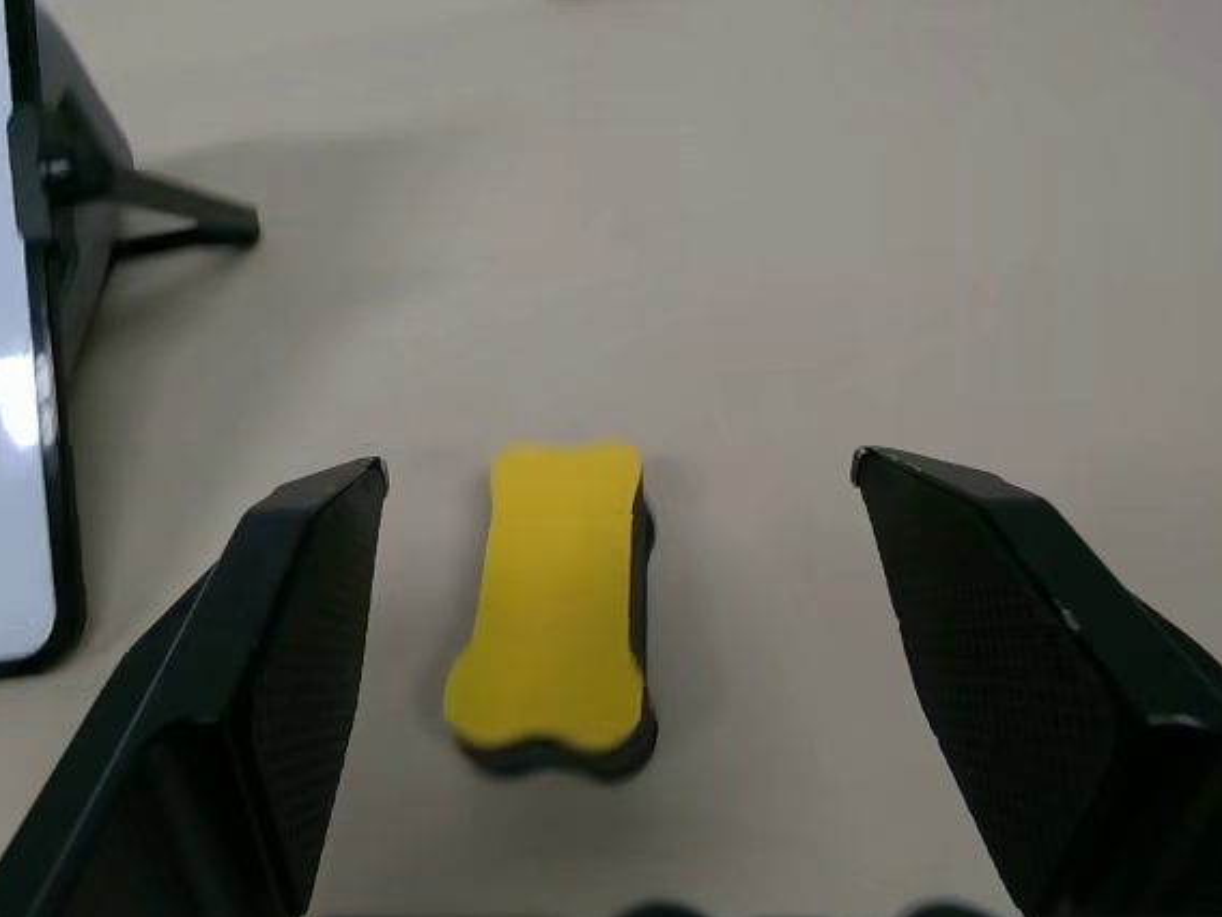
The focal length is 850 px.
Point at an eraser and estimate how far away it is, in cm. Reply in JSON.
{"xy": [556, 605], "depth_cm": 16.7}
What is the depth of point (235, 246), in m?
0.285
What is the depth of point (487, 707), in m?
0.155
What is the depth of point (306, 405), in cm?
23.3
